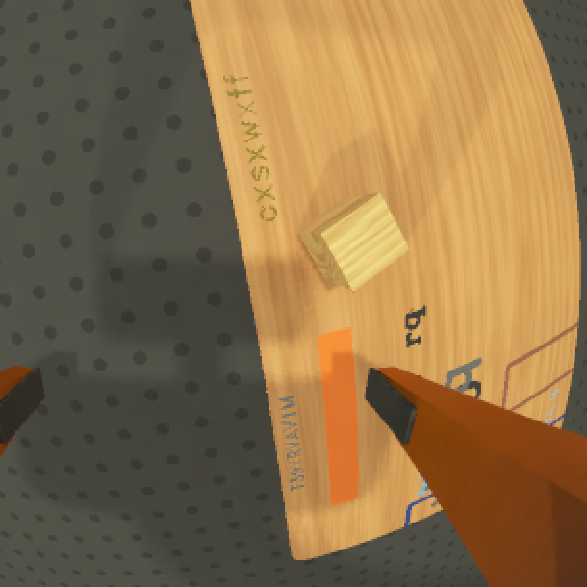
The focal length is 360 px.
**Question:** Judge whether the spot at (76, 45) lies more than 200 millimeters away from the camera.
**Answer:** No

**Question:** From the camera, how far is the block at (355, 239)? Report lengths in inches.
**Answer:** 4.3 inches

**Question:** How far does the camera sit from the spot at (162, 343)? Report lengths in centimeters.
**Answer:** 12.8 centimeters

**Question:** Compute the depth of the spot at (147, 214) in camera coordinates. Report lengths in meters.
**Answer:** 0.117 meters

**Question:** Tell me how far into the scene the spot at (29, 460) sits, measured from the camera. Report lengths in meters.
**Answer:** 0.123 meters

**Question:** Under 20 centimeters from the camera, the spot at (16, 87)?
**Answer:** Yes

